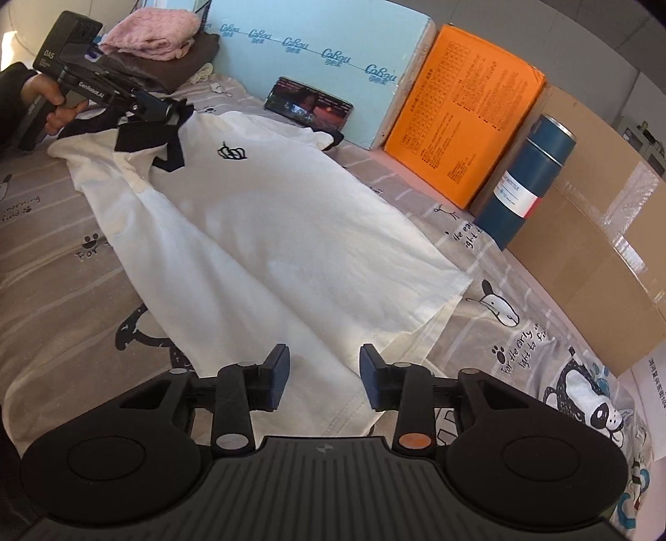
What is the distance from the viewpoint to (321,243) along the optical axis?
0.905 feet

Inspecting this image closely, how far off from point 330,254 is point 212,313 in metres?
0.119

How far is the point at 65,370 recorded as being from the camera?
13.2 cm

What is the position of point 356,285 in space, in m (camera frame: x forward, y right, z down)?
(0.258, 0.028, 0.007)

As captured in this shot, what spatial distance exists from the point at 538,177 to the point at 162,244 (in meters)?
0.431

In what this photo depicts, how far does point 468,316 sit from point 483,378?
0.744 feet

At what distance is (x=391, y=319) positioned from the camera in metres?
0.242

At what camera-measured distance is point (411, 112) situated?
48.8 cm

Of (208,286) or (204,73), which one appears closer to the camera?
(208,286)

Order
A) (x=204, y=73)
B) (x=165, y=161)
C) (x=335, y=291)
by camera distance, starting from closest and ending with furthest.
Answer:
1. (x=335, y=291)
2. (x=165, y=161)
3. (x=204, y=73)

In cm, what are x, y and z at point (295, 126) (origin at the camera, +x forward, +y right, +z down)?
(50.0, -4.9, -26.5)

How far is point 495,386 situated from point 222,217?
0.239 meters

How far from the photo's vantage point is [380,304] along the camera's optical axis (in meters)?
0.250

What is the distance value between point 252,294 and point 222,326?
0.035m

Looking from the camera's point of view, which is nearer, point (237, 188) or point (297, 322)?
point (297, 322)

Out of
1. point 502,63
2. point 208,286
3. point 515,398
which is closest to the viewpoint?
point 515,398

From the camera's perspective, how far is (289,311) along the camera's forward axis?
0.216 metres

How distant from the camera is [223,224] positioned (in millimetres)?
249

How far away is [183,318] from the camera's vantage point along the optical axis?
0.181m

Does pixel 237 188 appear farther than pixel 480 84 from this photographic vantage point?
No

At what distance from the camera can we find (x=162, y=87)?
0.428m

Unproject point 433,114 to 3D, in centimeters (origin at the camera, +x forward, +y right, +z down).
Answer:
(46.1, 19.0, -28.1)

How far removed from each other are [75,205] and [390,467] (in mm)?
312
